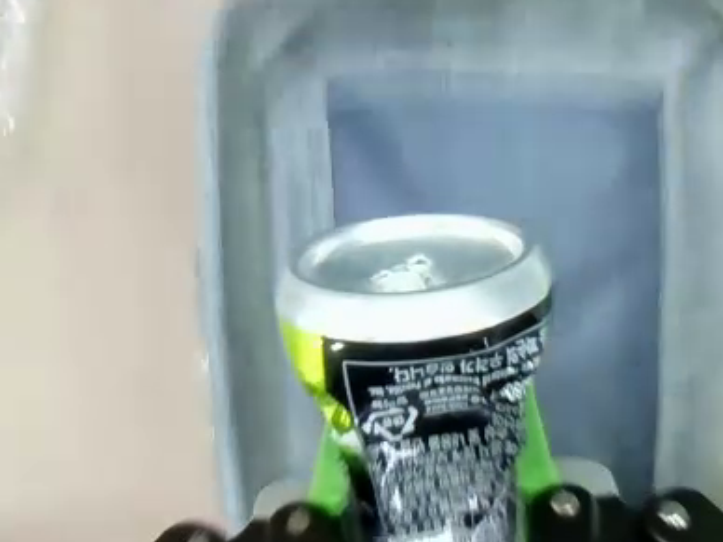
the surface at (259,388) depth (from camera) (inches)	12.4
estimated depth of the surface at (101,157) (inches)	13.3
the surface at (556,531) depth from viewpoint (inches)	3.8
the surface at (103,509) distance from viewpoint (inches)	14.9
the surface at (25,522) z-depth (inches)	15.5
depth of the surface at (420,185) (inches)	12.1
straight-line distance the surface at (259,388) to the surface at (101,157) (inches)	5.8
